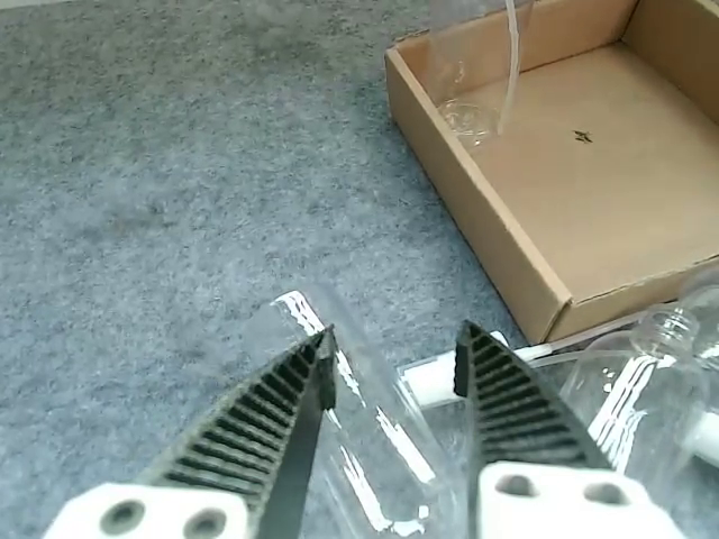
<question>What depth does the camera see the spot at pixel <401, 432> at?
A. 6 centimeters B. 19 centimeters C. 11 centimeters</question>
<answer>B.</answer>
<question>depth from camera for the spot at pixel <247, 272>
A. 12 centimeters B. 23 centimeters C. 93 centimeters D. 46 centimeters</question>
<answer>B.</answer>
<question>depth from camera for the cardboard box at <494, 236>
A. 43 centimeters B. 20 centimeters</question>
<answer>B.</answer>
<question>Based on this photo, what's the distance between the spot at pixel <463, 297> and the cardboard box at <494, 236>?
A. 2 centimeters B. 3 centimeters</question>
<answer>B.</answer>
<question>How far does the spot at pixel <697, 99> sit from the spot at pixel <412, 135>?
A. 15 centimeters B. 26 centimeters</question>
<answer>A.</answer>
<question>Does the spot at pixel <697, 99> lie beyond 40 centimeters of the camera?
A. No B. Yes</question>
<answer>A.</answer>
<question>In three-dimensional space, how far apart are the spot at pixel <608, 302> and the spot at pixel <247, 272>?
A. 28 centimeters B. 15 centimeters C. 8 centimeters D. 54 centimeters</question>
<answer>B.</answer>
